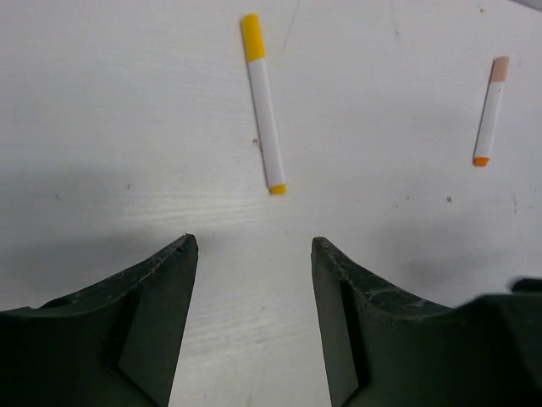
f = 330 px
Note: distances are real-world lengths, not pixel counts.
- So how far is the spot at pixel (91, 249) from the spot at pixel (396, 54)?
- About 28.6 cm, straight-line.
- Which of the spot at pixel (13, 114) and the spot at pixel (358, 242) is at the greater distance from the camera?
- The spot at pixel (358, 242) is further away.
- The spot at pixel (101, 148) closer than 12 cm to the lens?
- No
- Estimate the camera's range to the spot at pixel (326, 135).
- 25.7 cm, roughly.
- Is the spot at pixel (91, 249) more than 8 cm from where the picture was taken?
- Yes
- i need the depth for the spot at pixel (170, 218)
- Around 20.6 cm.
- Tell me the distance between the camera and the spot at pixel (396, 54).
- I'd say 29.0 cm.
